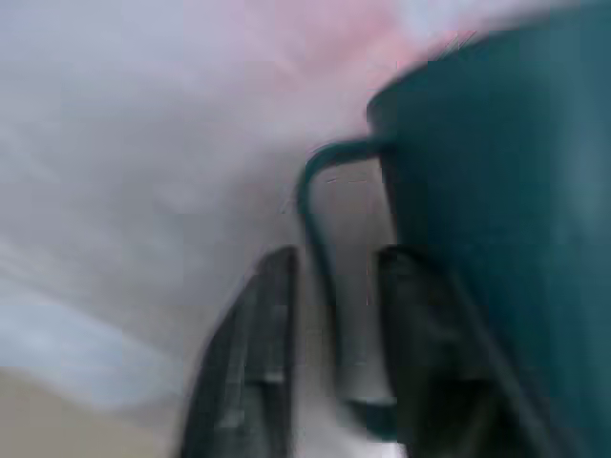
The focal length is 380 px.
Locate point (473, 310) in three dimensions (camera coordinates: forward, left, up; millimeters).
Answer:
(68, -31, -15)

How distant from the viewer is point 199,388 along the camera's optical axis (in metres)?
0.061

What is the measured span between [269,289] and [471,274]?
4.1cm

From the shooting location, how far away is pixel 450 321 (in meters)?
0.065

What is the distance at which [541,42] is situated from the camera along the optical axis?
6.6cm

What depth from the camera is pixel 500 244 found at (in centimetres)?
7.0

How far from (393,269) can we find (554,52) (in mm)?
49

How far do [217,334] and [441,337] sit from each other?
40 mm

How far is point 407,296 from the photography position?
0.235ft

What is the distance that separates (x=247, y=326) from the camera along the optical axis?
6.7 cm

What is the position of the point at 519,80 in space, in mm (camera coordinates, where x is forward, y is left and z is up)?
(68, -40, 27)

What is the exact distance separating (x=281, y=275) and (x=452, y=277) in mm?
35

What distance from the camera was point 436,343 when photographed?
6.2 centimetres

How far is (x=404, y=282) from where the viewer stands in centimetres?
7.4

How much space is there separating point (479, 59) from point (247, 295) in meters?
0.063

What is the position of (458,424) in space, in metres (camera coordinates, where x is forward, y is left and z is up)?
(0.061, -0.026, -0.032)

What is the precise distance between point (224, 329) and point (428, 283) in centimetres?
3.9

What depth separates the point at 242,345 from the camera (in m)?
0.064
